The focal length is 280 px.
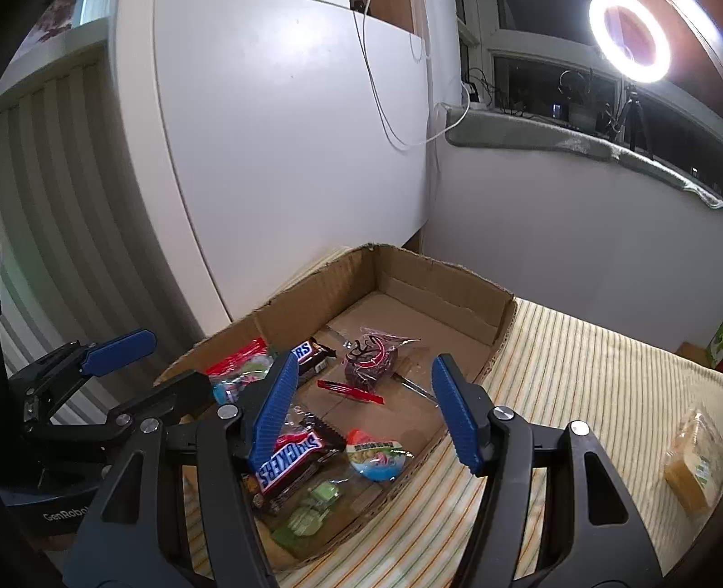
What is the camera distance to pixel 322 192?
0.381 m

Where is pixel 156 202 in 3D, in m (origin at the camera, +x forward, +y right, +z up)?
(0.185, -0.178, 0.078)

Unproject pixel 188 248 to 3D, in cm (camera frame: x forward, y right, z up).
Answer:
(23.0, -16.6, 4.3)

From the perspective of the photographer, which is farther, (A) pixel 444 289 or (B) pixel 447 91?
(B) pixel 447 91

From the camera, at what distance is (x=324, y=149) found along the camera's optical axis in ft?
1.154

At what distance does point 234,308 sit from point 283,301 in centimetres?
10.8

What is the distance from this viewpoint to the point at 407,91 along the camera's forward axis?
471mm

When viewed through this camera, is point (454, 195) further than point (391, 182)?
Yes

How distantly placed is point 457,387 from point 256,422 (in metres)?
0.066

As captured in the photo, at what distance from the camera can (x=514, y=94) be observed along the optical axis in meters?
0.921

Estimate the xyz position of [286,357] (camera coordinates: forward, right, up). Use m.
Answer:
(0.110, -0.031, -0.026)

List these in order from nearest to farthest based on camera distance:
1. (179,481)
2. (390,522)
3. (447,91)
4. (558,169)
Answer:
(179,481) → (390,522) → (558,169) → (447,91)

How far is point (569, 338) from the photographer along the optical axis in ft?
0.768

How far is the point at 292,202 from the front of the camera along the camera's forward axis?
34.1 centimetres

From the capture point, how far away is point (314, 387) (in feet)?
0.736

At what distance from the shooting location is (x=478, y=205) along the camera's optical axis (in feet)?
2.142

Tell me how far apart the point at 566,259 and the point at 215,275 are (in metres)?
0.755

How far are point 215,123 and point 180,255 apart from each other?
0.439ft

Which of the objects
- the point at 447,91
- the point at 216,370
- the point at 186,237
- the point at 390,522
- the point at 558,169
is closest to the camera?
the point at 390,522

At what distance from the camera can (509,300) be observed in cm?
20.7

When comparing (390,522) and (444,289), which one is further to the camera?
(444,289)

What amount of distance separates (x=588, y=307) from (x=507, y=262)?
0.287 metres

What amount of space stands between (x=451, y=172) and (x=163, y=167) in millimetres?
649
